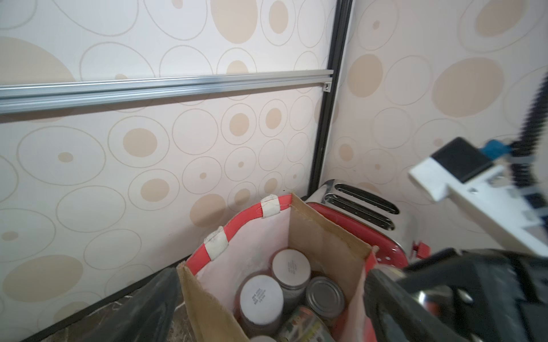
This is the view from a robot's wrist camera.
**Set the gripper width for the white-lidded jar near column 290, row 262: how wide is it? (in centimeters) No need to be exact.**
Maybe 7 centimeters.

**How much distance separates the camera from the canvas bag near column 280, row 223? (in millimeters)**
I'd estimate 423 millimeters.

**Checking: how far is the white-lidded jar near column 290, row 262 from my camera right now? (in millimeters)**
Roughly 426 millimeters.

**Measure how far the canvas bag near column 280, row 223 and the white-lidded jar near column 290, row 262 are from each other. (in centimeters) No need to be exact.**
I'd say 9 centimeters.

